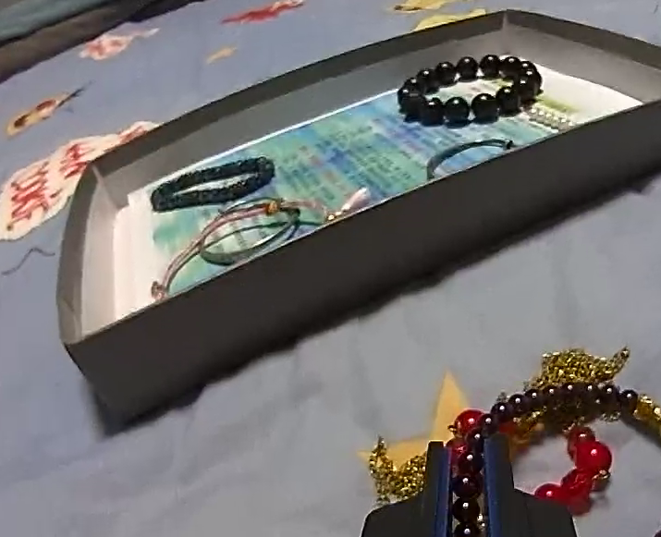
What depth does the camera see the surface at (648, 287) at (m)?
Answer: 0.160
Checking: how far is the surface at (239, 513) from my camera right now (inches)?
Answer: 5.4
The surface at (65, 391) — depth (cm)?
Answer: 20.1
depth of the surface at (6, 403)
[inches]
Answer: 8.1
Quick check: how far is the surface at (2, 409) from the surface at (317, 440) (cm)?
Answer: 14.4
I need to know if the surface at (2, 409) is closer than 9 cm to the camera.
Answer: No
